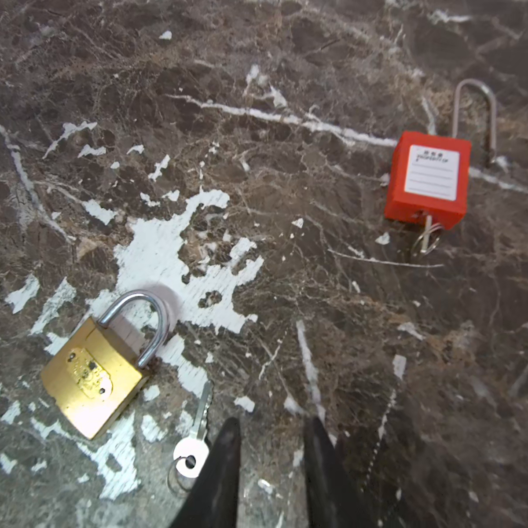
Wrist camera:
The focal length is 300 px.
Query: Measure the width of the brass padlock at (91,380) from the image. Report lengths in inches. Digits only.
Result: 1.9
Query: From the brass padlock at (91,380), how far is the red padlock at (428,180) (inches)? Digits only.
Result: 8.2
